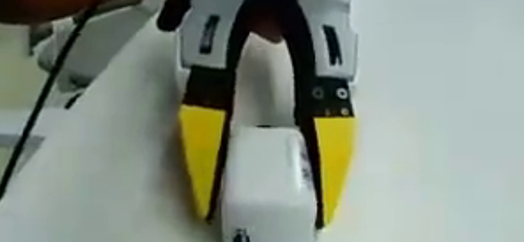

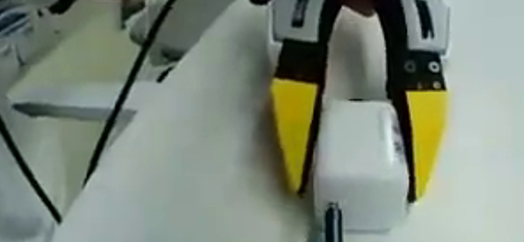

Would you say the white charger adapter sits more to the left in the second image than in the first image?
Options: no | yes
no
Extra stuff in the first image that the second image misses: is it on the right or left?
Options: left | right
right
